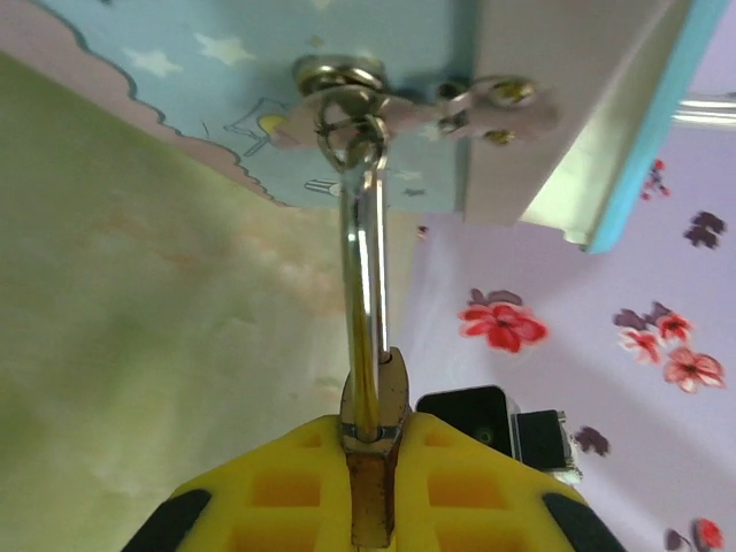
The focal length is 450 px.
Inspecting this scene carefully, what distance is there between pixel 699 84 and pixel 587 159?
48.2cm

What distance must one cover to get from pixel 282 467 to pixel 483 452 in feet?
0.110

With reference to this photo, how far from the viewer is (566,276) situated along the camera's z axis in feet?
2.087

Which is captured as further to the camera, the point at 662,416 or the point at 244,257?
the point at 662,416

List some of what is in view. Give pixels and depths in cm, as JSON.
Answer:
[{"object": "small brass padlock", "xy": [370, 483], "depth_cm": 8.1}]

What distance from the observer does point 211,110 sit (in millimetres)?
75

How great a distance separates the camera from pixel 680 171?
65.6cm

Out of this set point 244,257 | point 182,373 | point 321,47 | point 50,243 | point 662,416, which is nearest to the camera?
point 321,47

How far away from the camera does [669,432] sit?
559 mm

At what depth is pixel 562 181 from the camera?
0.344m

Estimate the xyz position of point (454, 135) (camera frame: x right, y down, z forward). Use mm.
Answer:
(14, -23, 73)

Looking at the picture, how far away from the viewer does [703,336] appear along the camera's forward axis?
58.6 cm

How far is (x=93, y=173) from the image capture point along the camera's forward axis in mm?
86

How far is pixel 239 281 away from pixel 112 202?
0.201 ft

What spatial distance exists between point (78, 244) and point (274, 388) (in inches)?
4.83

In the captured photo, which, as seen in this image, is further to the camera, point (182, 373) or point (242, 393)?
point (242, 393)

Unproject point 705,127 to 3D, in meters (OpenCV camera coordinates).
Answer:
(0.505, -0.222, 0.669)

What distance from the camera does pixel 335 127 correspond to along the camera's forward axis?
70 millimetres
